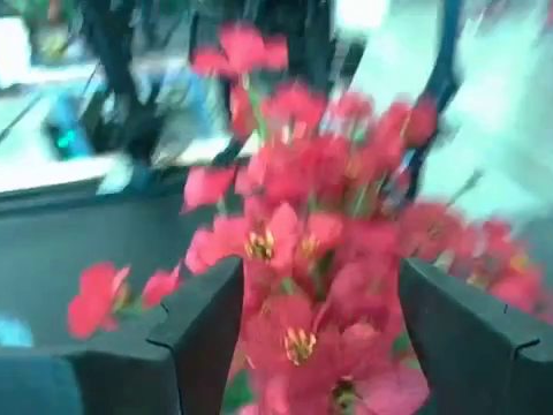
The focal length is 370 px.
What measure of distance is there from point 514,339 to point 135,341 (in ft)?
0.204

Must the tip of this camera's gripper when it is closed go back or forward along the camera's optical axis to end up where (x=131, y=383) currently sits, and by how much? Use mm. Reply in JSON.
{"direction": "back", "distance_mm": 64}

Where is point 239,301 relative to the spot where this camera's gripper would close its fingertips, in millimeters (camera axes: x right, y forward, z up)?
(-24, -13, -4)

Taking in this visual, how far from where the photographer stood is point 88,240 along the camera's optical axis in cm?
65.7

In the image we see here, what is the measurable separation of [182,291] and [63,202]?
0.776m

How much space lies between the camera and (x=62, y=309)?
533 millimetres

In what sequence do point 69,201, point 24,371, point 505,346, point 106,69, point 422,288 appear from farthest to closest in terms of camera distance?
point 69,201 > point 106,69 > point 422,288 > point 505,346 > point 24,371

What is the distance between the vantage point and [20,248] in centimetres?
64.7

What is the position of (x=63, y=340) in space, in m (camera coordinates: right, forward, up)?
(-0.276, 0.491, -0.173)

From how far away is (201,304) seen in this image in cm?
7.3

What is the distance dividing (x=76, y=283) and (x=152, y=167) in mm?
301

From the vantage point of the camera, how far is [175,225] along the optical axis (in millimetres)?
683

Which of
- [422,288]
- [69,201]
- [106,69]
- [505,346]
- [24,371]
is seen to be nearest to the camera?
[24,371]

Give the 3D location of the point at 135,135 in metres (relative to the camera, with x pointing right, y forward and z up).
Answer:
(-0.263, 0.708, 0.135)

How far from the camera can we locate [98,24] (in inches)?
22.94

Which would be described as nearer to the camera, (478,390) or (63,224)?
(478,390)

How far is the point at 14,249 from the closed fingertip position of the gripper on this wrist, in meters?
0.708

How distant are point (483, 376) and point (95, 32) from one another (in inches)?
26.69

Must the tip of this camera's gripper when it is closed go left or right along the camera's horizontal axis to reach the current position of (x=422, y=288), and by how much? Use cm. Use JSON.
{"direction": "right", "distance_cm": 2.0}

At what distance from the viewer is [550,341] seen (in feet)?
0.193

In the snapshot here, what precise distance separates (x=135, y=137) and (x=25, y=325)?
0.359m

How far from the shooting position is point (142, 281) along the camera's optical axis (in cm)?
56.9

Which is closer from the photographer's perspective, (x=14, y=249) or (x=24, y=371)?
(x=24, y=371)

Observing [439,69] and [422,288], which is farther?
[439,69]

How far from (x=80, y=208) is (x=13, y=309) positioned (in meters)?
0.251

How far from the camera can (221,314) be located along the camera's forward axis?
0.081 m

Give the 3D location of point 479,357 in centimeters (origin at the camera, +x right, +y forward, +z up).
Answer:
(3.8, 6.7, -2.8)
